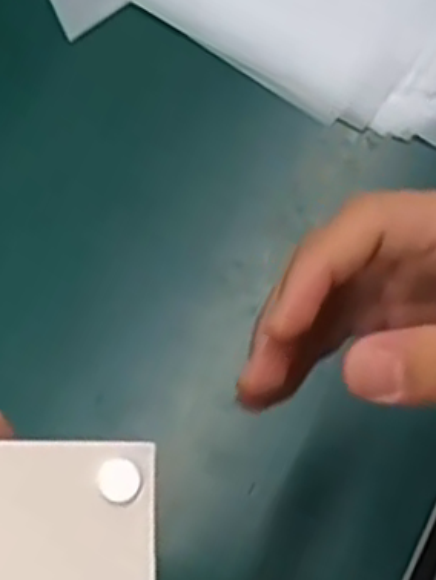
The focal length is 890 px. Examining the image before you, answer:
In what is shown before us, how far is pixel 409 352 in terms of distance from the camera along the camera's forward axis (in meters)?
0.236

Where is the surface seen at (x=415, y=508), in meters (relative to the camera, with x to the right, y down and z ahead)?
(0.081, 0.090, 0.382)

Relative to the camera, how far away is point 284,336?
0.780 feet

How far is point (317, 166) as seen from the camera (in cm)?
44.5

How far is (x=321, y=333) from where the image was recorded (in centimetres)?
28.1

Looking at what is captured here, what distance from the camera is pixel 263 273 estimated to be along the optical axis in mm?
424

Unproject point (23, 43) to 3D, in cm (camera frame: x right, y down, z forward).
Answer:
(-10.8, -13.7, 47.8)

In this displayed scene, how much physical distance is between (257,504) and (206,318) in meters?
0.085

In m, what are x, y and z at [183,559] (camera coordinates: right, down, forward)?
(-0.016, 0.118, 0.404)

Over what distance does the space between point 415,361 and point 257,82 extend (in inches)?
10.23

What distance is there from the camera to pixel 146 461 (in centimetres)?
18.8

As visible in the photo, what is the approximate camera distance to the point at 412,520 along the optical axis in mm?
382

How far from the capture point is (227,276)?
0.425 m

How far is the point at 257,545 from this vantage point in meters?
0.399
